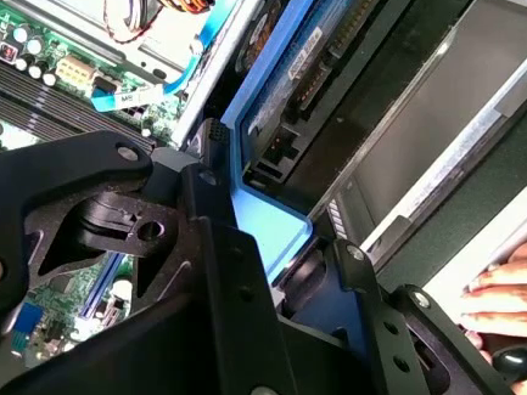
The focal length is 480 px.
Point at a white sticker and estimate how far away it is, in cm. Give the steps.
Location: (150, 95)
Opposite edges: (116, 100), (162, 93)
Apparent span = √((162 - 116)² + (100 - 93)²) = 47 px
Real span ≈ 2.5 cm
Depth = focal length × real span / apparent span = 480 × 2.5 / 47 = 25.5 cm
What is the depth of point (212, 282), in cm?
8.1
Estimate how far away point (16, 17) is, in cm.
28.5
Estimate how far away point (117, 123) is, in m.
0.31
